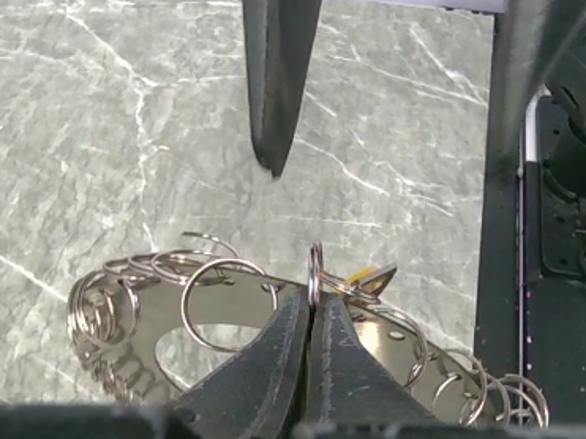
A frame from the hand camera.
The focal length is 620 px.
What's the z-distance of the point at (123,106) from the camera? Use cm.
58.9 centimeters
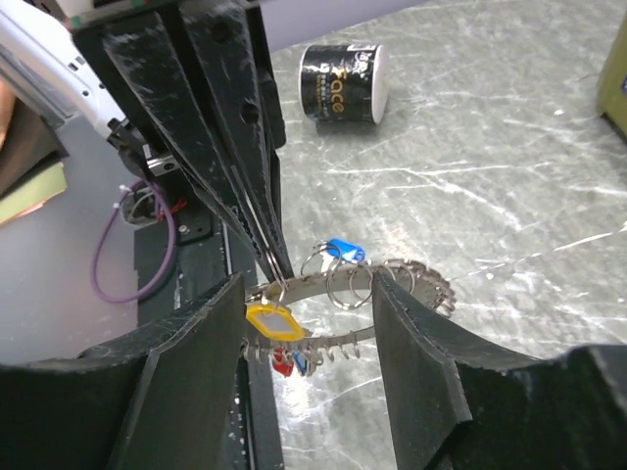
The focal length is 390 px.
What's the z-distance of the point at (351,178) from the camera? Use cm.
51.6 centimeters
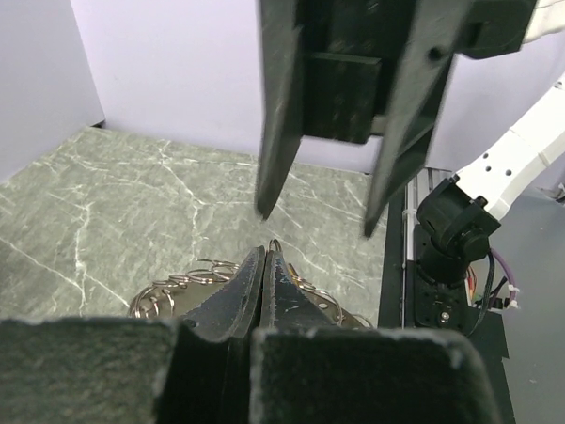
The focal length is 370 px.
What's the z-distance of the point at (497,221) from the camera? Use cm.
43.0 centimeters
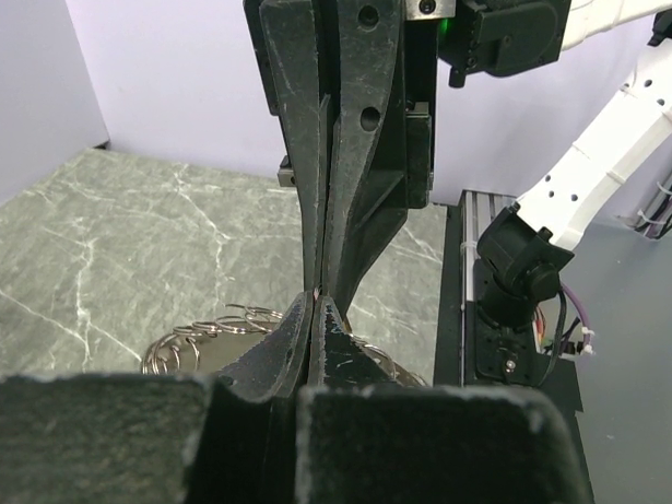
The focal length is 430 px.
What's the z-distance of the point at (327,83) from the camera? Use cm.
16.1 centimeters
